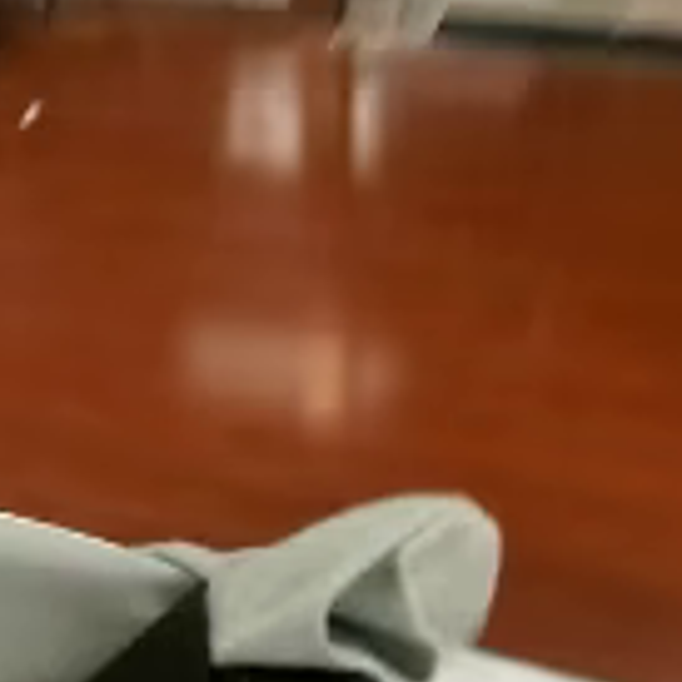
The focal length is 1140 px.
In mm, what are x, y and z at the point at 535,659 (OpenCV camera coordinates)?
(127, 209, 759)

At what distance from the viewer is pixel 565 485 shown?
0.865m

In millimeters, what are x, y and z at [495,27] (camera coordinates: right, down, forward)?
(185, -382, 1440)

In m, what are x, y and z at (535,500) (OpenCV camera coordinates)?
(0.141, 0.117, 0.854)

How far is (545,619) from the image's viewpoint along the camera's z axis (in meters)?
0.779

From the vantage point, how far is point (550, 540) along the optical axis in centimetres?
82.7

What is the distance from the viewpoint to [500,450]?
89.2 cm

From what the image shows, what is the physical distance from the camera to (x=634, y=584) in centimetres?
80.1

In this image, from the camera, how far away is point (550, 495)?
85.8 centimetres

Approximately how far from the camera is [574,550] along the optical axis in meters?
0.820

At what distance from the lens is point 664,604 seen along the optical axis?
79.0 centimetres

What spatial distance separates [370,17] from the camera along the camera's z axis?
1.469m
